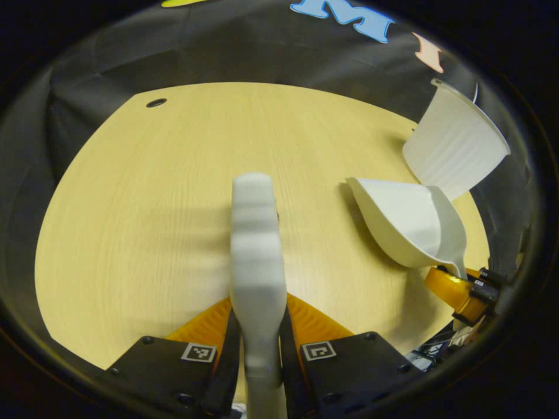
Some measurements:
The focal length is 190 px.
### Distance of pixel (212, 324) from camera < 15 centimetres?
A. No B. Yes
B

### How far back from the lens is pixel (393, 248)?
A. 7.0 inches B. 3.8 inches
A

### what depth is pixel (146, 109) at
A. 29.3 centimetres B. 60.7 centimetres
A

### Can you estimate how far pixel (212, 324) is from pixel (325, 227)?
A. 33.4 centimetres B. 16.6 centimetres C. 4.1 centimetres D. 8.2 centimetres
B

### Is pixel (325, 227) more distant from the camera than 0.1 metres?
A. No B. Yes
B

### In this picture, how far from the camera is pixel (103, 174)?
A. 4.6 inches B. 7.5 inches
B

